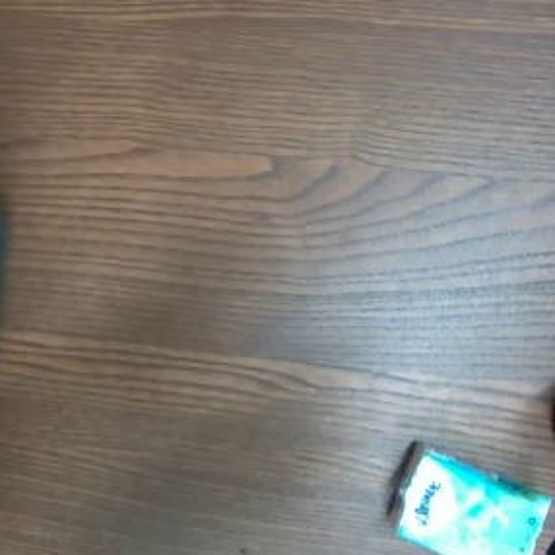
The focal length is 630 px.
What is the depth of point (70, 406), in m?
0.391
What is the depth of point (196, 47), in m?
0.392
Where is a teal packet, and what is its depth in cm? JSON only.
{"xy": [470, 515], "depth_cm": 34.3}
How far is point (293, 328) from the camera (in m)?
0.381
